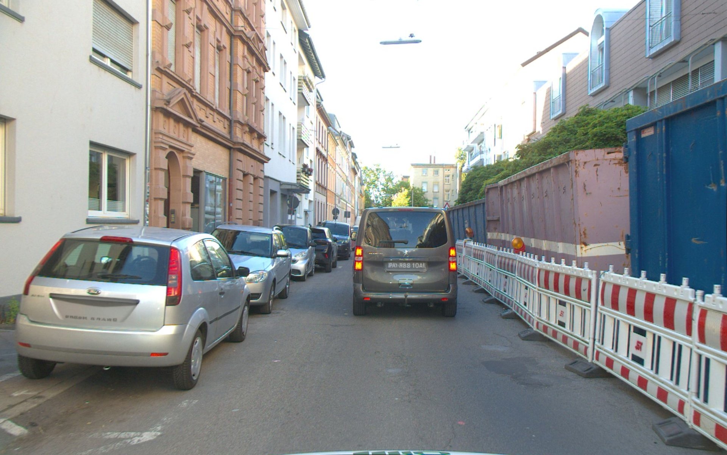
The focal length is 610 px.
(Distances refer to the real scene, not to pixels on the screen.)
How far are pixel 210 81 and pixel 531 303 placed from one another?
43.4 feet

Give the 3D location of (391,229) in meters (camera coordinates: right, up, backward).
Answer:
(0.37, -0.10, -10.23)

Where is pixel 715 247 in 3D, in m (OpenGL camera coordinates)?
(2.69, -0.18, -4.75)

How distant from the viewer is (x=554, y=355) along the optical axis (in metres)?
7.74

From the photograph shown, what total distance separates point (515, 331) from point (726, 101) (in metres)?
5.64

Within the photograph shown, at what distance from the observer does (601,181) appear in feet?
26.7

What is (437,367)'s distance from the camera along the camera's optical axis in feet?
22.3

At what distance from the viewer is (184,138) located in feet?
53.8

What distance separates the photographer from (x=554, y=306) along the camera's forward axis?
8.25 m

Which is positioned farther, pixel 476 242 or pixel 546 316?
pixel 476 242

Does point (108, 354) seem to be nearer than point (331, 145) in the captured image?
Yes

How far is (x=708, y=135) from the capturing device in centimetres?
482

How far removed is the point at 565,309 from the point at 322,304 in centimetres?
589

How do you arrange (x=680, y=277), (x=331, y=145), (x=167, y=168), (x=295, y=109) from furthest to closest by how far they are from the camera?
(x=331, y=145)
(x=295, y=109)
(x=167, y=168)
(x=680, y=277)

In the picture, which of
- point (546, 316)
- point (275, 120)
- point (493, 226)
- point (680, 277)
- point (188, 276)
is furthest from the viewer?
point (275, 120)

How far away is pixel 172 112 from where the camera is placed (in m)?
14.9

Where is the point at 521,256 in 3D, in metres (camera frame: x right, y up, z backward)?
(2.72, -0.56, -10.95)

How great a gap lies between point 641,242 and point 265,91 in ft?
77.6

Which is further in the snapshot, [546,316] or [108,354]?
[546,316]

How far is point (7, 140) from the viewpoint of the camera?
30.1ft

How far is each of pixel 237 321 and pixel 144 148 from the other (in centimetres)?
743

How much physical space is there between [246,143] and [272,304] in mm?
12454

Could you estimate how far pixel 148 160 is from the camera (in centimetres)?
1402
